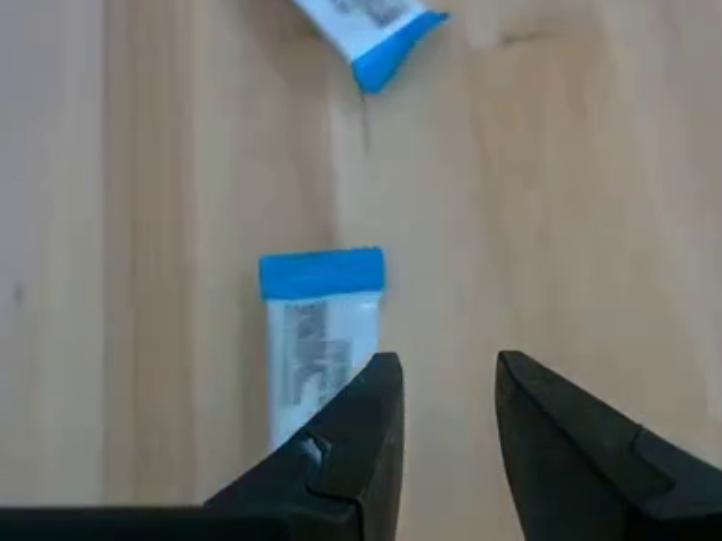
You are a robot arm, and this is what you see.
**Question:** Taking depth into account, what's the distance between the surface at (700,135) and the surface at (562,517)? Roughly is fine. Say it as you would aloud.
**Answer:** One hundred thirty-nine millimetres.

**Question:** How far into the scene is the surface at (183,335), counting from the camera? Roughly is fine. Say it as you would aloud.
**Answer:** One hundred seventy-four millimetres.

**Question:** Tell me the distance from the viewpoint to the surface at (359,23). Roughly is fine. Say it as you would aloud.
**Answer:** One hundred eighty-eight millimetres.

